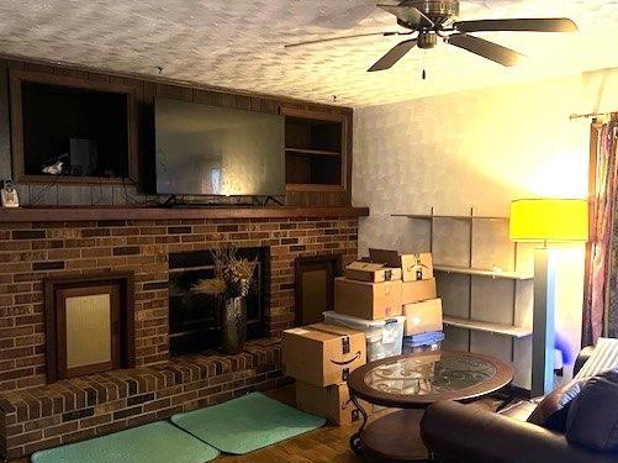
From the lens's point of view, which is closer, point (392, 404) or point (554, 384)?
point (392, 404)

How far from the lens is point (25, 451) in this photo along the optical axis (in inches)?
137

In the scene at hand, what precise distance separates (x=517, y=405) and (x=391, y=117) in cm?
286

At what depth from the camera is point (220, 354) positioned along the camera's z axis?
4.53m

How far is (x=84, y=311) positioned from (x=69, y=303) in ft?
0.38

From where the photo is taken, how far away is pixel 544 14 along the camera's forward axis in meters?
2.74

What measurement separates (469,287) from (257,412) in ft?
6.12

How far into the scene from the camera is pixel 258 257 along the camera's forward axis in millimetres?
5029

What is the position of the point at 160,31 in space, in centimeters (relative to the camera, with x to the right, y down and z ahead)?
(-74, -100, 309)

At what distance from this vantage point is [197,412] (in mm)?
4116

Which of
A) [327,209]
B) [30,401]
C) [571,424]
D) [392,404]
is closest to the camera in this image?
[571,424]

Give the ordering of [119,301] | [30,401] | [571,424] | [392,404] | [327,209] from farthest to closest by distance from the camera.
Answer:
[327,209] → [119,301] → [30,401] → [392,404] → [571,424]

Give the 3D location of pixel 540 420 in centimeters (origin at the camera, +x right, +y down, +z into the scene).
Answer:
(85, 69, 217)

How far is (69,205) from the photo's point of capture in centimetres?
393

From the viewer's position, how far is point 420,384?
10.3 feet

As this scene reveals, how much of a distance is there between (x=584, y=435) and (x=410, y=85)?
3.01 m

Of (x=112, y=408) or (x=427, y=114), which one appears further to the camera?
(x=427, y=114)

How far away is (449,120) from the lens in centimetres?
472

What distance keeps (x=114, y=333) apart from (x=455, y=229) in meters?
2.65

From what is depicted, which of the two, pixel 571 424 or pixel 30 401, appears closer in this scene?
pixel 571 424

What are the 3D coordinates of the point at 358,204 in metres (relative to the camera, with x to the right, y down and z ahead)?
(0.45, -0.25, 5.54)

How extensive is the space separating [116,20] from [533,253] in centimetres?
294

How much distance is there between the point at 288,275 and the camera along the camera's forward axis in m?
5.10
